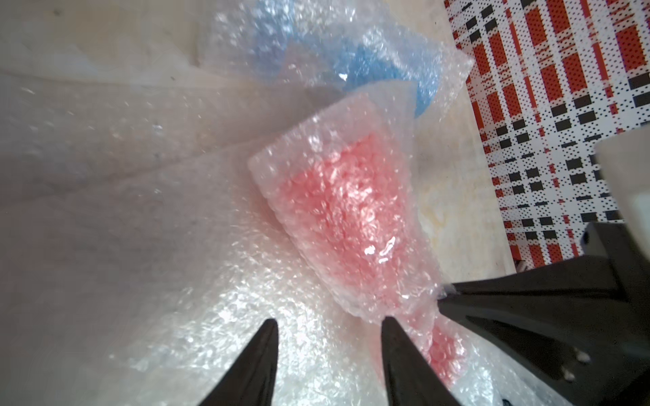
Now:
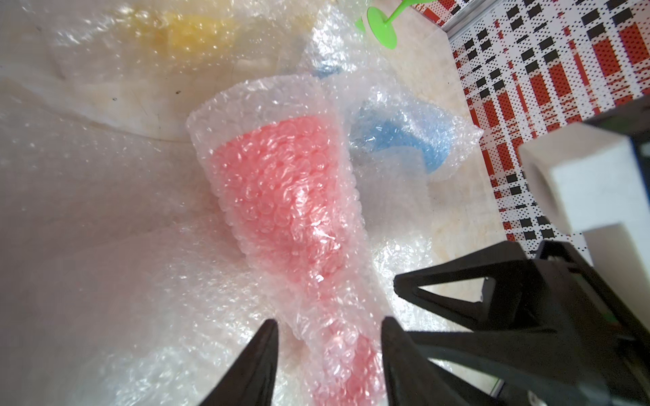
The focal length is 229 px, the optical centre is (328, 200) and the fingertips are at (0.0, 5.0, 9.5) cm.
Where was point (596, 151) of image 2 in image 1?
out of view
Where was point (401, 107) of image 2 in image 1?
[375, 23]
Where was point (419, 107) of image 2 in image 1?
[399, 27]
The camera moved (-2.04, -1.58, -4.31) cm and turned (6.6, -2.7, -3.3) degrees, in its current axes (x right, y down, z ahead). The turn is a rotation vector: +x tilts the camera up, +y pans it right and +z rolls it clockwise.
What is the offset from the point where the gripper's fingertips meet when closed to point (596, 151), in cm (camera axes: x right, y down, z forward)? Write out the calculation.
In image 1: out of view, so can't triangulate
Depth ≈ 7.8 cm
Right of the camera = (x − centre x) × depth ÷ focal length = (596 − 328) × 7.8 ÷ 229 = 9.1 cm
Down from the camera = (y − centre y) × depth ÷ focal length = (151 − 200) × 7.8 ÷ 229 = -1.7 cm
From the fingertips = (right, down, depth) − fingertips = (9.1, -1.7, 7.8) − (0.0, 5.0, 9.5) = (9.1, -6.7, -1.7) cm
Is that point where the fingertips would close? no
